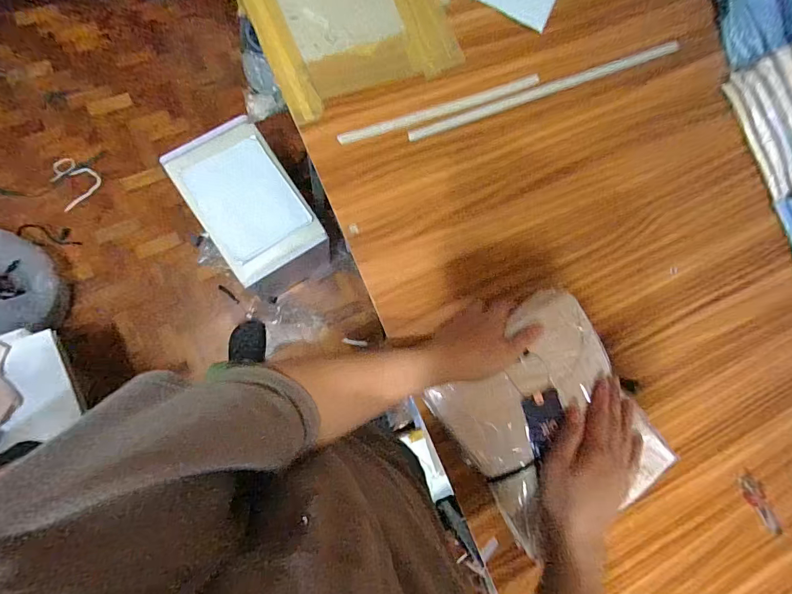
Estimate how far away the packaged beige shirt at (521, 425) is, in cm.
47.2
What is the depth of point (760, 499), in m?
0.592
